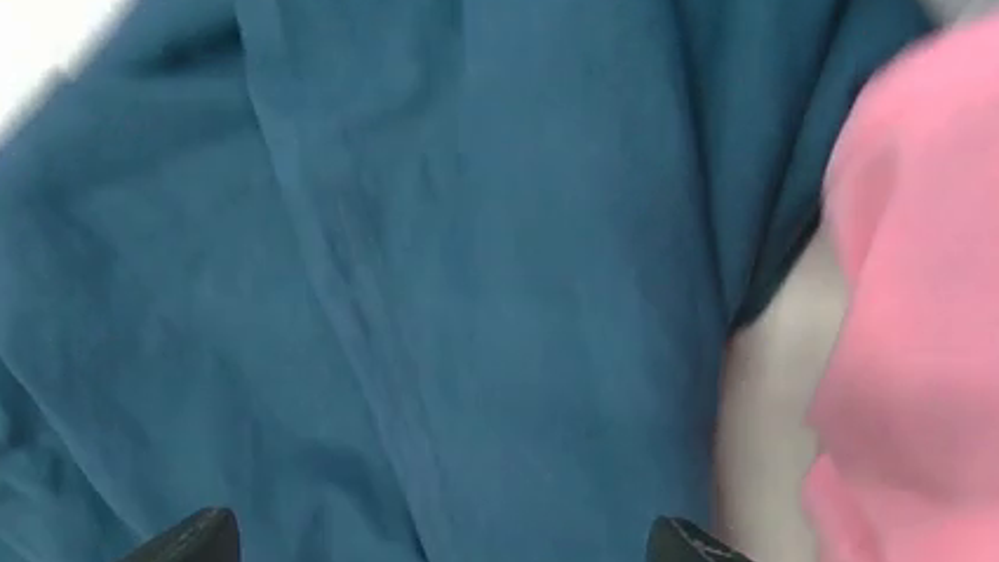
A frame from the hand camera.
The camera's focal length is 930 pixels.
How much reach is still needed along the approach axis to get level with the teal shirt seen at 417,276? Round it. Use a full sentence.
The axial distance from the jaws to the teal shirt seen at 417,276 is 13 centimeters.
